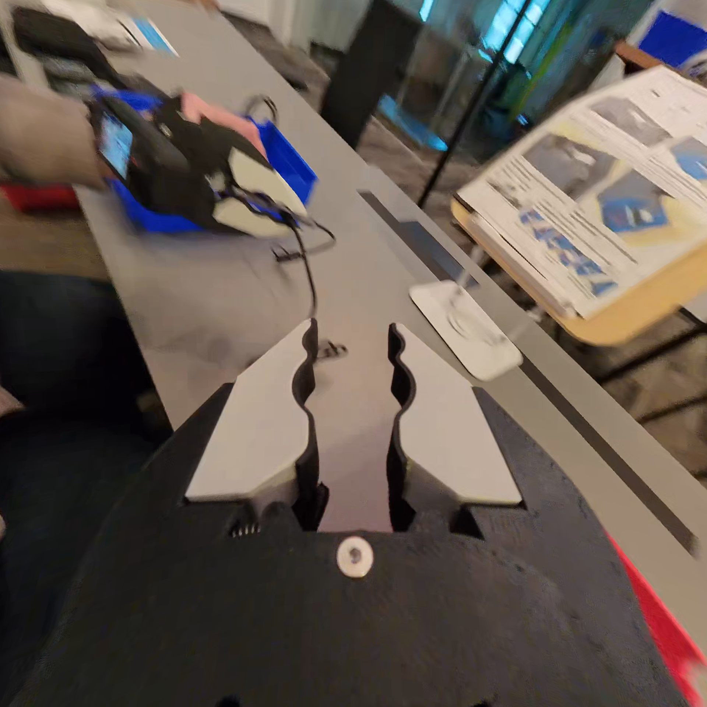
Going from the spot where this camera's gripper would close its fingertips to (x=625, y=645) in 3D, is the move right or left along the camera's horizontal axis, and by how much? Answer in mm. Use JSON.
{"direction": "right", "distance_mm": 40}

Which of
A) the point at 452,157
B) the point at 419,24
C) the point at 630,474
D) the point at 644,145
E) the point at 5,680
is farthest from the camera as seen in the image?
the point at 452,157

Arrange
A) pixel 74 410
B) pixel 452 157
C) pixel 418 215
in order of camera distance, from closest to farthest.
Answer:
pixel 74 410 < pixel 418 215 < pixel 452 157

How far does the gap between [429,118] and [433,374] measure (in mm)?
5135

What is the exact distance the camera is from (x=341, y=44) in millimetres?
4339

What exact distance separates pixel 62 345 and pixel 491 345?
668mm

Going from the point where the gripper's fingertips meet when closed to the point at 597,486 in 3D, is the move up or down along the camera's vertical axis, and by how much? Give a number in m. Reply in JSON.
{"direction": "down", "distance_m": 0.229}

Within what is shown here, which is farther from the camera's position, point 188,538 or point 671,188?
point 671,188

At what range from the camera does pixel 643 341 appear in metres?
2.588

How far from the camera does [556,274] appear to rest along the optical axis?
431 millimetres

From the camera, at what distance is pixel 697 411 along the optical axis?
221.1 cm

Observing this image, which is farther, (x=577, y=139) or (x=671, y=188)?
(x=577, y=139)

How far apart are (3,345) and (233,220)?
0.958 ft

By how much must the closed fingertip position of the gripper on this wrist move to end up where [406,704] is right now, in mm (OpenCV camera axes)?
(6, 58, -116)

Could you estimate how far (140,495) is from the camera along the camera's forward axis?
6.2cm

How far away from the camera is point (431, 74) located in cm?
409.3

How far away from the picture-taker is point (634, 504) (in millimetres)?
480

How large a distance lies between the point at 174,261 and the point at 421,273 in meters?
0.478

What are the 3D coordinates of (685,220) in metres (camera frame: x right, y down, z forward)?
(0.442, -0.177, 0.395)

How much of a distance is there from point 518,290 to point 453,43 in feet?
12.573

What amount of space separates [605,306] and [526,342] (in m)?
0.244

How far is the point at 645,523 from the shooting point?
46.5 cm

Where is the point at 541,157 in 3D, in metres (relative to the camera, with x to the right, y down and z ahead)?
(0.301, -0.312, 0.473)

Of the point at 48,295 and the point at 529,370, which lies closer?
the point at 48,295

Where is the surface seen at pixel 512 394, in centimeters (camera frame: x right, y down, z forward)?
(28.7, 7.3, 53.5)

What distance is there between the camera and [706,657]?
371mm

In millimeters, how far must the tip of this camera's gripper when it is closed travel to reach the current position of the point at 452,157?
4537
